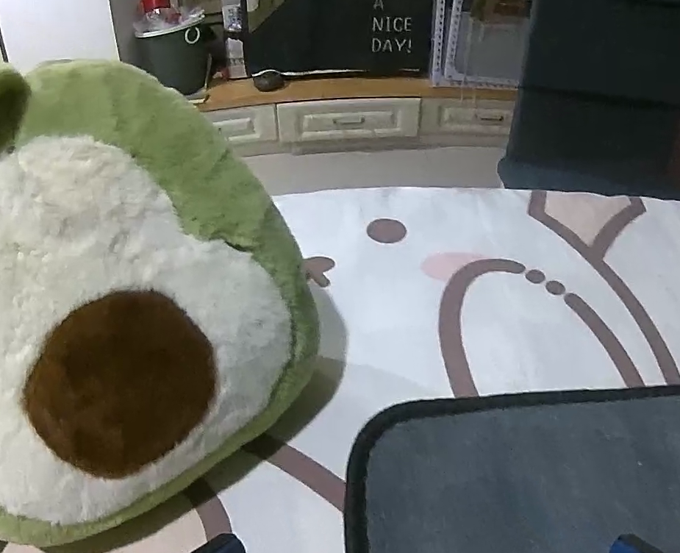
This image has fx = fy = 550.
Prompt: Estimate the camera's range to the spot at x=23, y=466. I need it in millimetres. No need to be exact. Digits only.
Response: 159

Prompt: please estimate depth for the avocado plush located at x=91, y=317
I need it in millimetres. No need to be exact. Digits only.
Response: 169

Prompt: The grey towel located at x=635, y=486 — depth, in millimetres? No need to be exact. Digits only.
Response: 194

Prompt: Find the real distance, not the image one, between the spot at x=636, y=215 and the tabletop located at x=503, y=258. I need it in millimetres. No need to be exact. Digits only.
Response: 125

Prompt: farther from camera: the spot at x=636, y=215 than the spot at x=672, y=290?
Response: Yes

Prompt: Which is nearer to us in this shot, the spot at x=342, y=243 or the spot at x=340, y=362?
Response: spot at x=340, y=362

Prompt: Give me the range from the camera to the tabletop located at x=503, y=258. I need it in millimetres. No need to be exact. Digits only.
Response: 317

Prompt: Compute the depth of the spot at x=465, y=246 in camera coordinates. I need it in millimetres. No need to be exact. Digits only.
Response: 327

